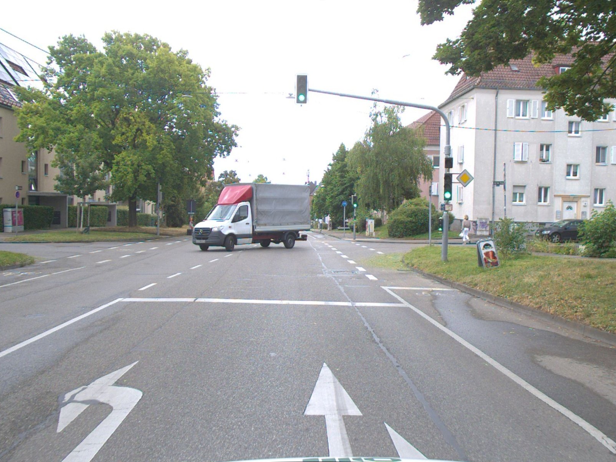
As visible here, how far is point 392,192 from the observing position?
2177 inches

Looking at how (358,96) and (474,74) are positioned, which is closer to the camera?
(474,74)

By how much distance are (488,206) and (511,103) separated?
710 centimetres

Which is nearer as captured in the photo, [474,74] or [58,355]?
[58,355]

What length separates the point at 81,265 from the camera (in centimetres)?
2126

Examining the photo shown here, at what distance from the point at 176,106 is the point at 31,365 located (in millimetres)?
37704

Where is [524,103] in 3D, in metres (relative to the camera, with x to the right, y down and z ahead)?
(15.57, -8.75, 44.35)

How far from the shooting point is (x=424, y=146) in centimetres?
5642

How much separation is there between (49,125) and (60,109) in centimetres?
383

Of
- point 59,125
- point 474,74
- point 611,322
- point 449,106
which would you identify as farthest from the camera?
point 449,106

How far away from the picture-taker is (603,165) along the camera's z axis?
145 feet

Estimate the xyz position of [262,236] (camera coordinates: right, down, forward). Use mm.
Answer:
(-2307, 289, 31782)

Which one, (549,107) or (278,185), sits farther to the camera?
(278,185)

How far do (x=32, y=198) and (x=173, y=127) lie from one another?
15.2 meters

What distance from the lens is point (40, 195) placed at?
50543 mm

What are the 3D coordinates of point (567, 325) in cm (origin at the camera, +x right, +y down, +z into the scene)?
(417, 145, 992)

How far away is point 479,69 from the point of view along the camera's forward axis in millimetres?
10821

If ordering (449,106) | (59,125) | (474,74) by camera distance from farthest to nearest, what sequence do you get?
(449,106), (59,125), (474,74)

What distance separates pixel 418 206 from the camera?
4491cm

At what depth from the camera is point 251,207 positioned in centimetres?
3046

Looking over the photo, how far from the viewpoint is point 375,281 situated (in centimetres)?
1730

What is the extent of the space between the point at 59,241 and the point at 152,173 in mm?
11284

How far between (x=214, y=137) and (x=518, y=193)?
23538 mm
